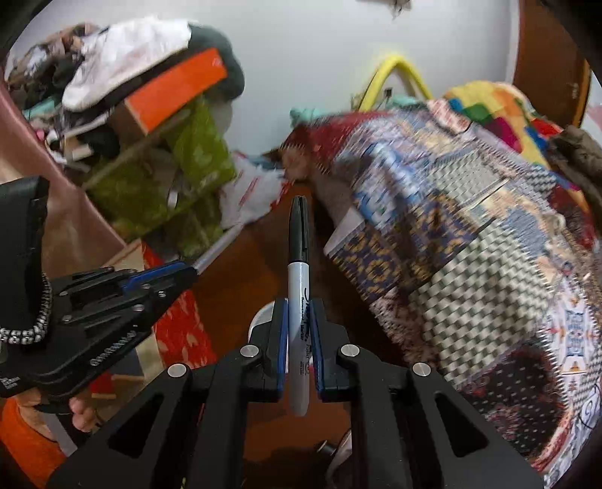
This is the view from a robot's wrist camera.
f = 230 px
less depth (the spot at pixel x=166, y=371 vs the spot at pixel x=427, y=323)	the spot at pixel x=166, y=371
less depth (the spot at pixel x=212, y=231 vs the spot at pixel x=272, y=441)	the spot at pixel x=272, y=441
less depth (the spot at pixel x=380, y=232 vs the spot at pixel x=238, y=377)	the spot at pixel x=238, y=377
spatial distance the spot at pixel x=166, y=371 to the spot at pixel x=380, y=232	38.8 centimetres
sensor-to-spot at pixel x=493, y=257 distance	26.1 centimetres
